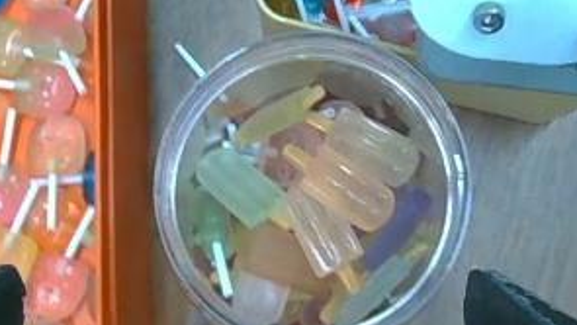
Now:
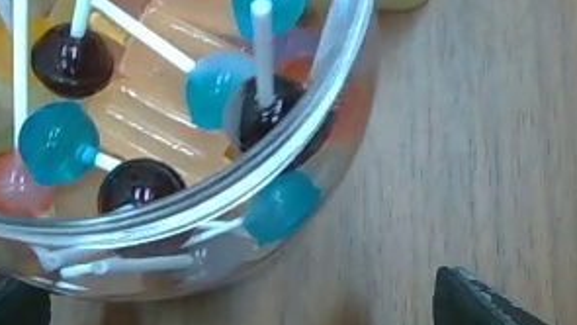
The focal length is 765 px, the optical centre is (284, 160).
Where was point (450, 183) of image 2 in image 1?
[522, 275]
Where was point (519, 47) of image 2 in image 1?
out of view
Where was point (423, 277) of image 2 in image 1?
out of view
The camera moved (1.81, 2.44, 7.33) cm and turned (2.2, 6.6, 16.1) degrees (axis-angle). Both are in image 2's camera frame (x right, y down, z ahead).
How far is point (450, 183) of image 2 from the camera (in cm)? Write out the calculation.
In image 1: (522, 275)
Lens distortion: small
With the camera's turn undone = (522, 275) rotated by (-2.2, -6.6, -16.1) degrees = (456, 244)
Shift in y = 244 − 183 = 61 px
Pixels from centre = 244 − 160 = 84 px
Depth = (focal length × move down − pixels from centre × move ahead) ÷ shift = (765 × 2.44 − 84 × 7.33) ÷ 61 = (1866.6 − 615.72) ÷ 61 = 1250.88 ÷ 61 = 20.5 cm
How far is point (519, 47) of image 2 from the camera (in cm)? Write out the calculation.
In image 1: out of view, so can't triangulate
Depth ≈ 21.0 cm
